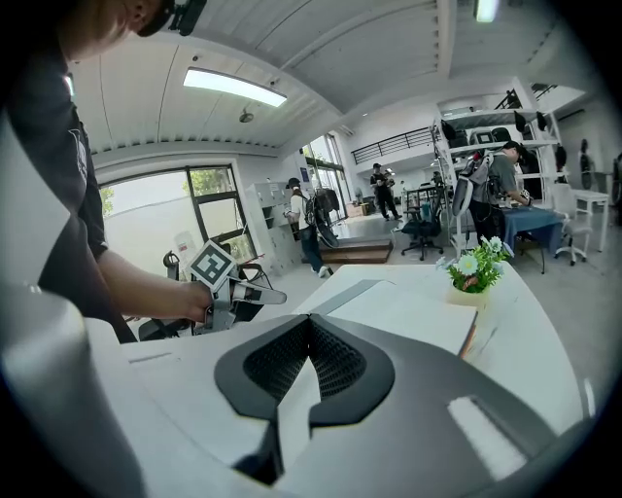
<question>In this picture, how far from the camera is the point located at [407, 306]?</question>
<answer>roughly 0.24m</answer>
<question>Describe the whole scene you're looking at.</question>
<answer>My gripper is at the bottom of the view, above a white table with a flat, pale item and a small flowering plant on it. On the left, a person in dark clothing is holding a device with a square black-and-white marker. Behind them is a large, bright room with windows, shelves, chairs and a few other people.</answer>
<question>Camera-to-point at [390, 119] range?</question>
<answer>roughly 4.72m</answer>
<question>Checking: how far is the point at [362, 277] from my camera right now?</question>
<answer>roughly 0.57m</answer>
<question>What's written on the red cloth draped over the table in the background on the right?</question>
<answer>The cloth over that table is blue, not red, and I can't make out any writing on it.</answer>
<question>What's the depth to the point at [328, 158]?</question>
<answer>roughly 4.99m</answer>
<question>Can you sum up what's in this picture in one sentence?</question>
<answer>It's a wide fisheye view over a white table with a small potted plant on it, in a bright workspace where several people are standing or working.</answer>
